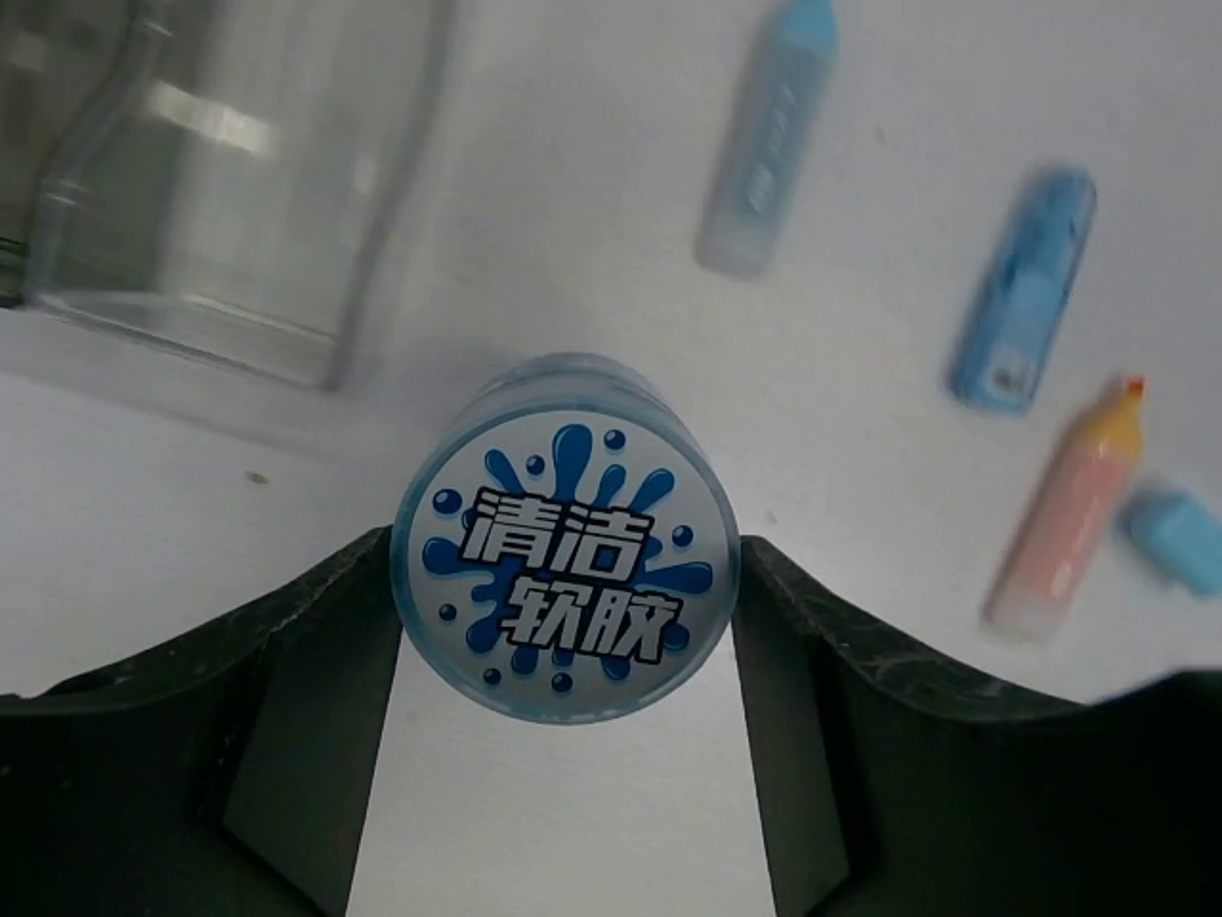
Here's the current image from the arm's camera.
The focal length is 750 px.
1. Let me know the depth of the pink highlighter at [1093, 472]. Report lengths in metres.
0.262 m
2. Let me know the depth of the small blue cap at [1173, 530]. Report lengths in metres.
0.263 m
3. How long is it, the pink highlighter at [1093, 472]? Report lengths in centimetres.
10.4 cm
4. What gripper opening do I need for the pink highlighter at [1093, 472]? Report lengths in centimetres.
2.6 cm
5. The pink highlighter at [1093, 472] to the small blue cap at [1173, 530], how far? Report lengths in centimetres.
3.6 cm
